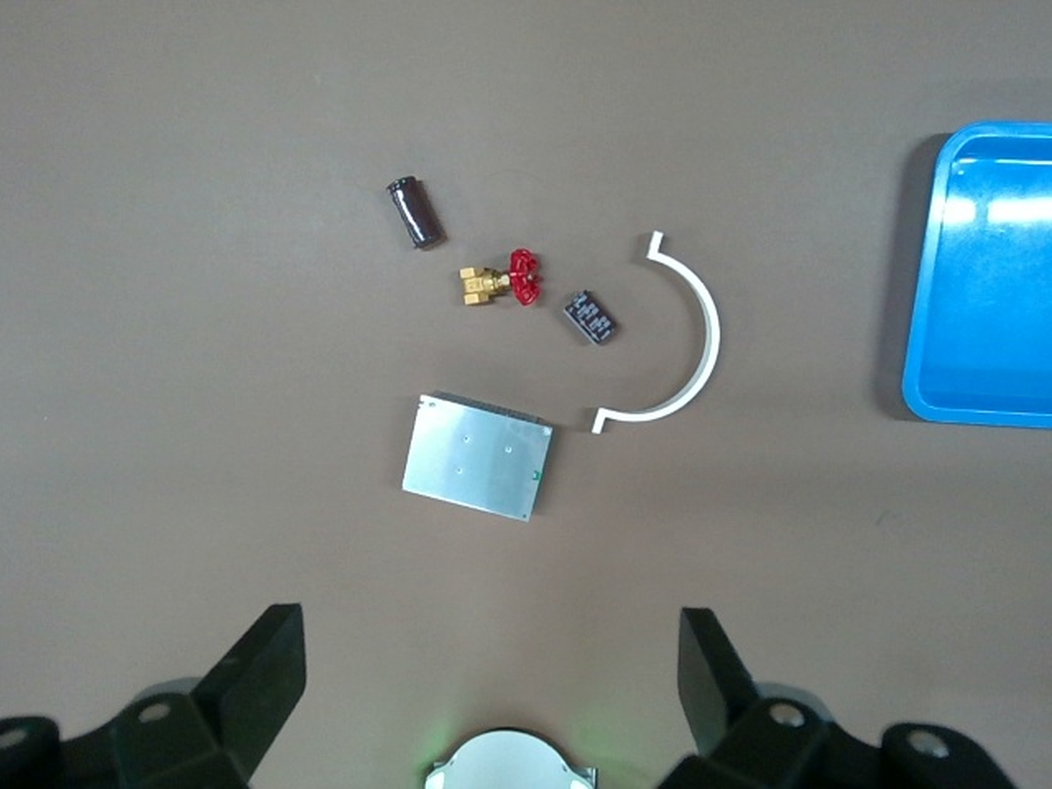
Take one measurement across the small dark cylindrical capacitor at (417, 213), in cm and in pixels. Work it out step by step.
True size ~ 6.8 cm
Endpoints: (400, 178), (433, 246)
Apparent size = sqrt((433 - 400)**2 + (246 - 178)**2) = 76 px
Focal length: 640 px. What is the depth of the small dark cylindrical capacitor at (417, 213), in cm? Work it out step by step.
Distance from the camera = focal length * true size / apparent size = 640 * 6.8 / 76 = 57.3 cm
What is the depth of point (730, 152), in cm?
58.5
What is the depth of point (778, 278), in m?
0.603
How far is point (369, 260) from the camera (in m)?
0.626
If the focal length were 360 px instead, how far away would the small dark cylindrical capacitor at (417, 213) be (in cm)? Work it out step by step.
Distance from the camera = focal length * true size / apparent size = 360 * 6.8 / 76 = 32.2 cm
